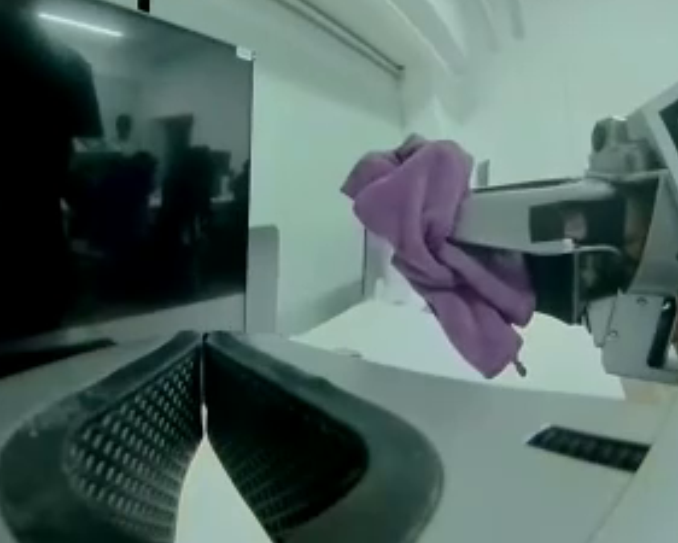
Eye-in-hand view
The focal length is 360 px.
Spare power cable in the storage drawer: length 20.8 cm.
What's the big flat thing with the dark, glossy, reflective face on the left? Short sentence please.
It's a screen, like a monitor or TV.

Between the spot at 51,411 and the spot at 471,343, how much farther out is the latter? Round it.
Around 0.18 meters

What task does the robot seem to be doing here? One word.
Wiping

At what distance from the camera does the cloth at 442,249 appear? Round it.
Around 0.21 meters

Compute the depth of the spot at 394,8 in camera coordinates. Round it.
Around 1.37 meters

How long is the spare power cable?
The spare power cable is 20.8 cm long.

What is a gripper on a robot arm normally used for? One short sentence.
It's used for grasping and holding objects.

